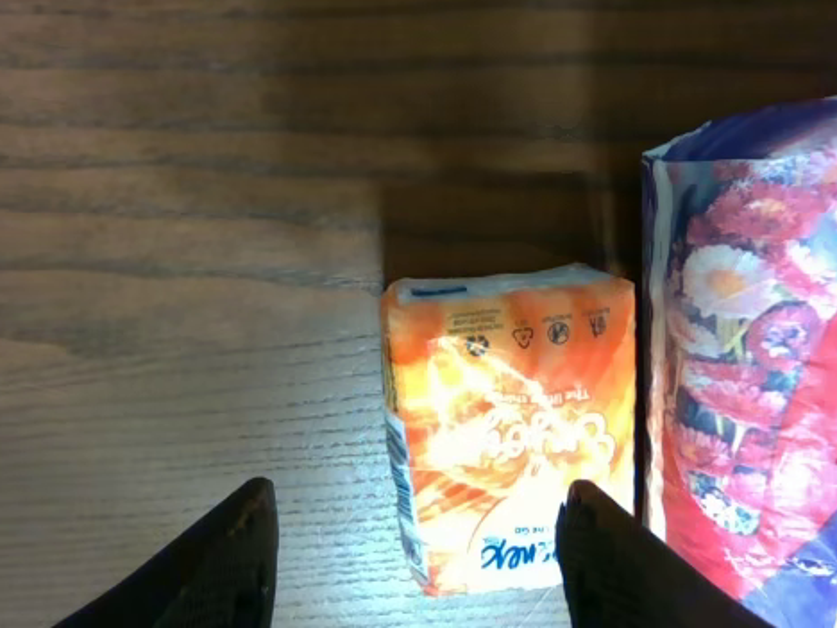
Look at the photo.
In the gripper's forward direction, the gap from the tips to the packet at (510, 344) measures 3.1 centimeters.
The lateral shift required before the jaws line up with the packet at (510, 344) is 2.0 centimeters to the right.
In this camera frame, the fingers aim at the packet at (510, 344) once they move up.
